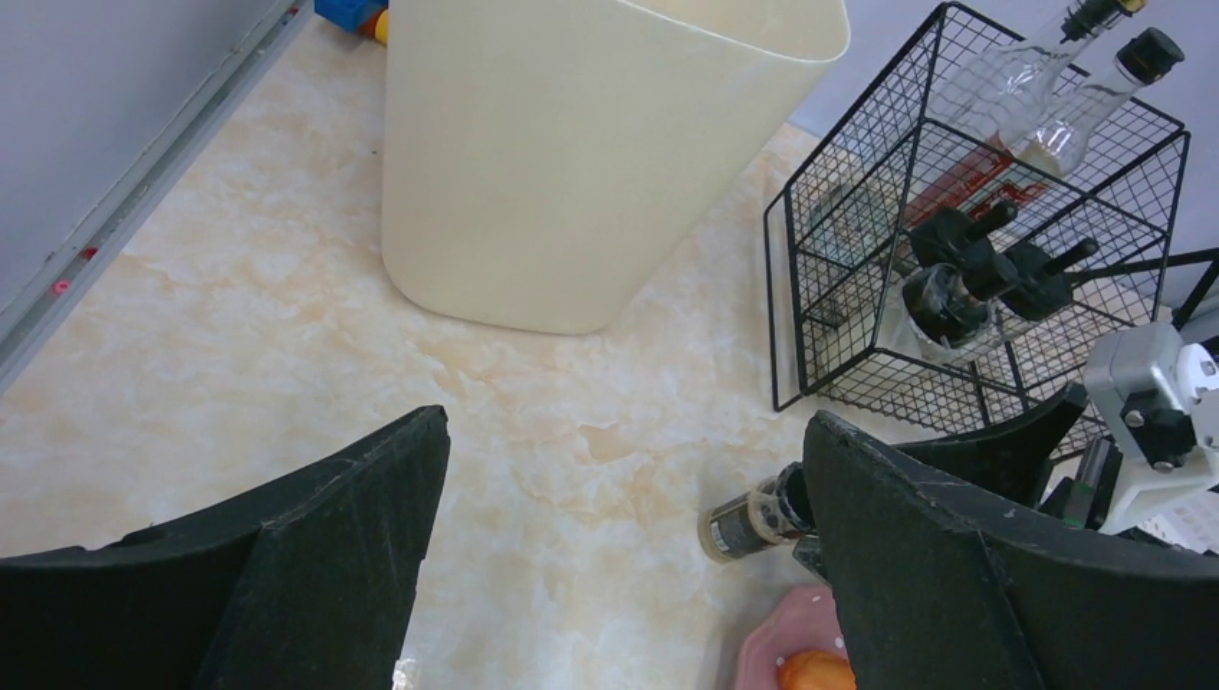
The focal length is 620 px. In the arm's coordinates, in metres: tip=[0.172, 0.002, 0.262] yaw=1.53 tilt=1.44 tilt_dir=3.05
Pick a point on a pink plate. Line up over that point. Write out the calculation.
Pink plate: at (798, 628)
Spot straight below the gripper: (454, 600)
Offset right in the picture ≈ 0.224 m
Offset up in the picture ≈ -0.006 m
Picture right, in the arm's axes = (cos(yaw), sin(yaw)) = (cos(1.53), sin(1.53)) = (0.041, 0.999)
Picture up, in the arm's axes = (-sin(yaw), cos(yaw)) = (-0.999, 0.041)
Move = offset right * picture right + offset up * picture up = 0.224 * (0.041, 0.999) + (-0.006) * (-0.999, 0.041) = (0.015, 0.224) m
New position = tip + move = (0.172, 0.002) + (0.015, 0.224) = (0.187, 0.226) m
Distance to move = sqrt(0.015^2 + 0.224^2) = 0.225 m
Lined up before the move (within 0.02 m)? 0.225 >= 0.02, so no
